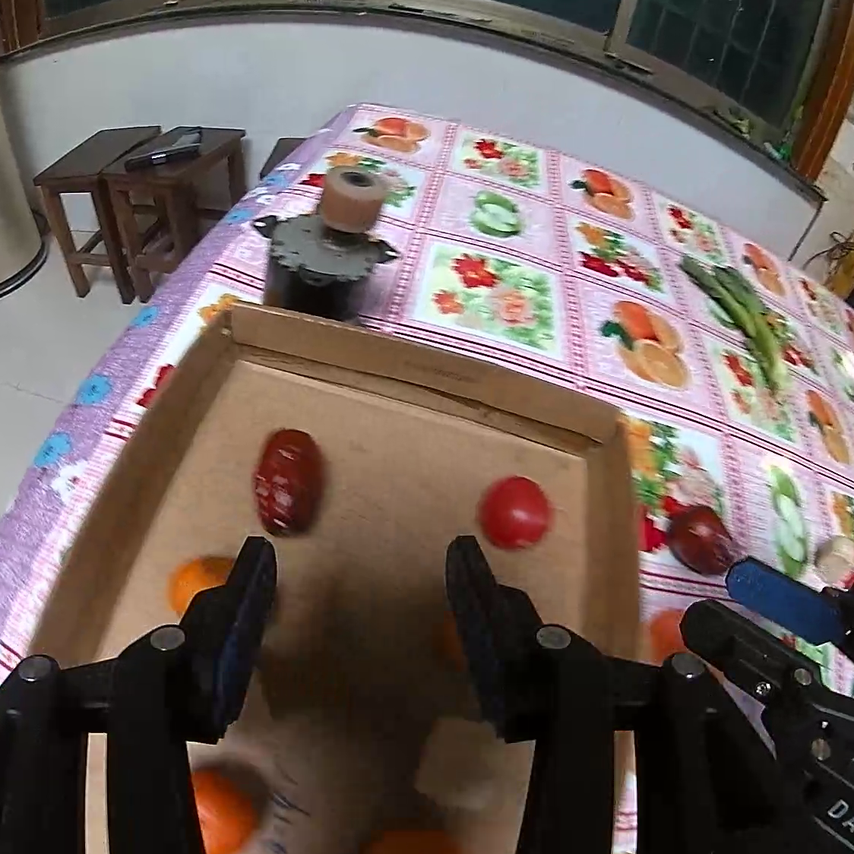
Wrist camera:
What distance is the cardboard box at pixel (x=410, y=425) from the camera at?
The depth of the cardboard box at pixel (x=410, y=425) is 22.9cm.
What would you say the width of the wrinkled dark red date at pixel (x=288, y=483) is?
Measured across, the wrinkled dark red date at pixel (x=288, y=483) comes to 2.7cm.
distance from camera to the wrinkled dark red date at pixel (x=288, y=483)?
The distance from the camera to the wrinkled dark red date at pixel (x=288, y=483) comes out to 17.7cm.
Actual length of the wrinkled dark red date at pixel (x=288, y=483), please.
The object referred to as the wrinkled dark red date at pixel (x=288, y=483) is roughly 4.2cm long.
